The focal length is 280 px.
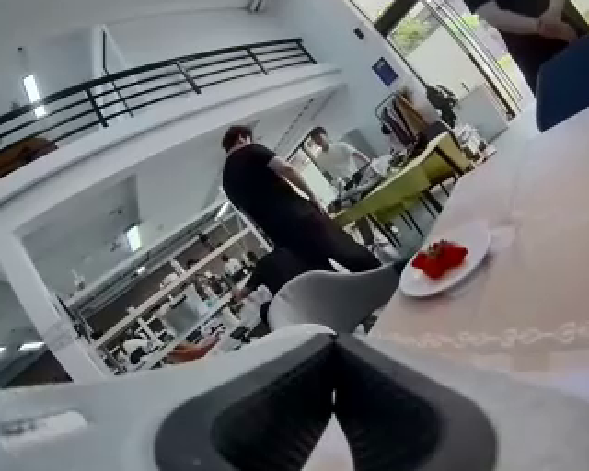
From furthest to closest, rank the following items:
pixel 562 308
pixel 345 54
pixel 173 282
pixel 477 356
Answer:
pixel 345 54 → pixel 173 282 → pixel 477 356 → pixel 562 308

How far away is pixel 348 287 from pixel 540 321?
727 mm

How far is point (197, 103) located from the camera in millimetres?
3067

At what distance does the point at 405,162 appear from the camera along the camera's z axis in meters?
1.659

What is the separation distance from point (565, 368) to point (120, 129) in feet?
11.096

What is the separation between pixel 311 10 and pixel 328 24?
449 mm

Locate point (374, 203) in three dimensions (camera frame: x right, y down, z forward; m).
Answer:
(0.523, -0.206, 1.757)

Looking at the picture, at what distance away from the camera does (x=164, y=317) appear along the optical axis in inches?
98.70

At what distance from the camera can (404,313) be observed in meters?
0.349

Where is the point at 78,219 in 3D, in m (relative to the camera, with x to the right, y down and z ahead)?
(-2.783, -0.118, 3.197)

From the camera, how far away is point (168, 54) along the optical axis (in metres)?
3.342

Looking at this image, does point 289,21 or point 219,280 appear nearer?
point 219,280

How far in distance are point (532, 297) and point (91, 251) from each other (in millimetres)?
5173

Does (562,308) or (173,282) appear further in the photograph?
(173,282)

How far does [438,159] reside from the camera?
1.751 metres

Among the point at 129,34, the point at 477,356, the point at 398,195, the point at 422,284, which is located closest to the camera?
the point at 477,356

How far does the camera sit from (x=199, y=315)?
8.451 ft

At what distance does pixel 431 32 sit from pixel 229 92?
3.169m

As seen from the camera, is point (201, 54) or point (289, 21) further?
point (289, 21)

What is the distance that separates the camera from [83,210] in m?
3.131

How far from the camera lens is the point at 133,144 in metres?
2.669

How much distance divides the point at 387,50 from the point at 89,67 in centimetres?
453.4

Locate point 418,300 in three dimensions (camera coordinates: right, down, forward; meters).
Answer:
(0.163, 0.091, 0.348)
